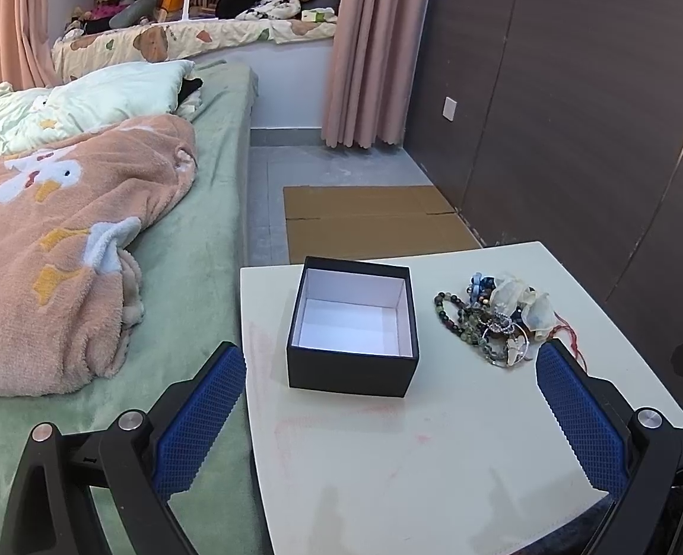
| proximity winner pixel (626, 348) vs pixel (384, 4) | pixel (626, 348) |
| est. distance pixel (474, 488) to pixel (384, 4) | 1726 millimeters |
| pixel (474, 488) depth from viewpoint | 251 millimeters |
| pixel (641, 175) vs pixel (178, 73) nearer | pixel (641, 175) |
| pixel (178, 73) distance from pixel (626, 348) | 1111 millimeters |
